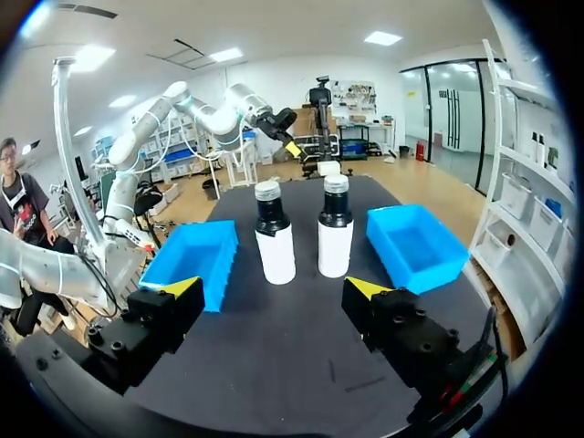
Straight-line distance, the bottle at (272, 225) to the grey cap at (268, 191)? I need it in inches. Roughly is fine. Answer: approximately 2 in
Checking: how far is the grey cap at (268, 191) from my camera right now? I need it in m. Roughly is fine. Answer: approximately 0.29 m
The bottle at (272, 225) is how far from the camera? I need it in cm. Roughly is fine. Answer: approximately 31 cm
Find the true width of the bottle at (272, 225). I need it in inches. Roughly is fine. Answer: approximately 2 in
